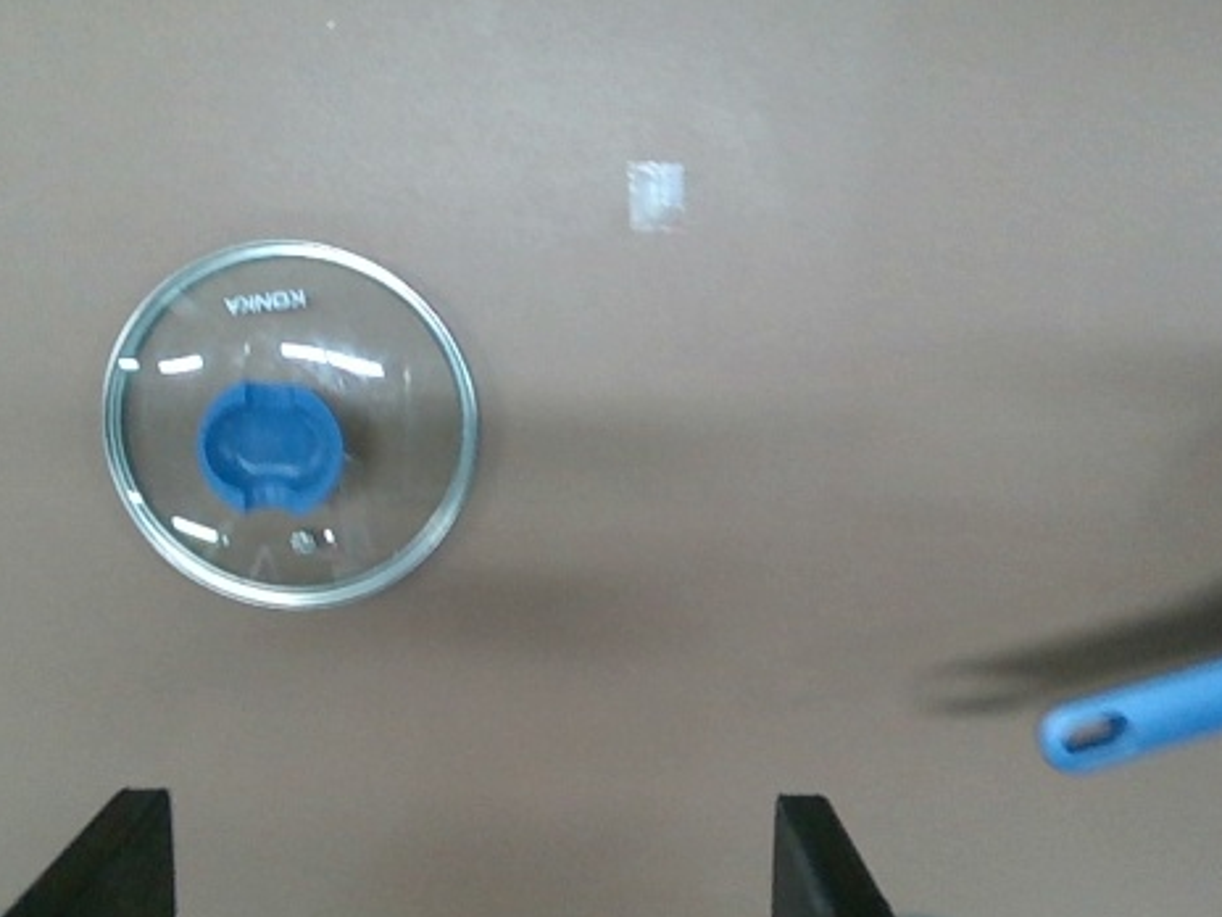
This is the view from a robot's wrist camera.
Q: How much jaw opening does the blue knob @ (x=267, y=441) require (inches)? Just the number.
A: 2.3
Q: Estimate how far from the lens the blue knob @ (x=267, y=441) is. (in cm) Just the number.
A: 42.5
